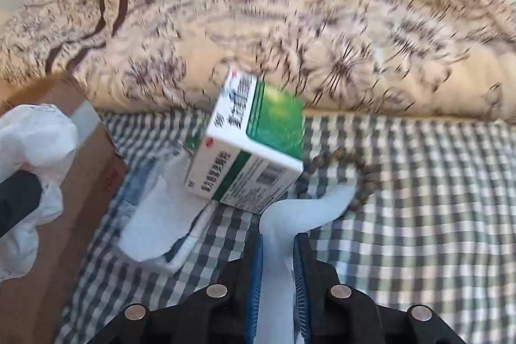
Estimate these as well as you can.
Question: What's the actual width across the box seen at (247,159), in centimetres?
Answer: 7.6 cm.

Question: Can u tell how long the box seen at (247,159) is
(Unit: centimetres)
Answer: 11.4 cm.

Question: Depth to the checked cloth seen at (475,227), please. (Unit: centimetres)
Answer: 18.9 cm.

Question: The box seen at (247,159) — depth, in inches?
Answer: 7.4 in.

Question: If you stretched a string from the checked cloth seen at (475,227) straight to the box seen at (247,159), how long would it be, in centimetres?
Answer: 20.9 cm.

